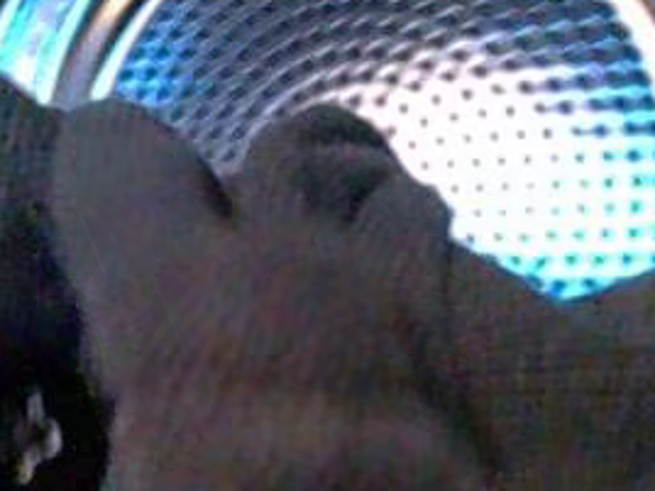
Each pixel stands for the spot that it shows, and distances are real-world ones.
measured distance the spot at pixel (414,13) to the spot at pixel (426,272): 19 in.
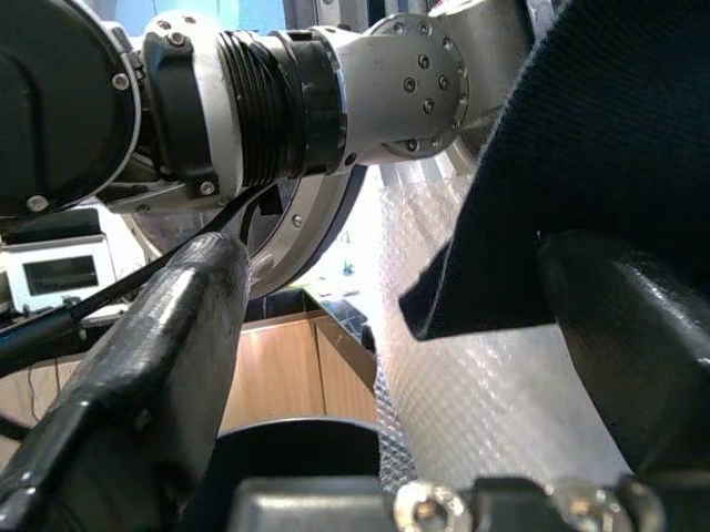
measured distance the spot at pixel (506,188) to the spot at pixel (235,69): 4 in.
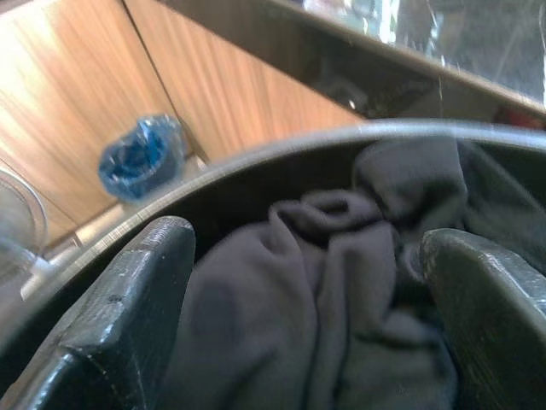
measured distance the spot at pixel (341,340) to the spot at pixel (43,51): 42 in.
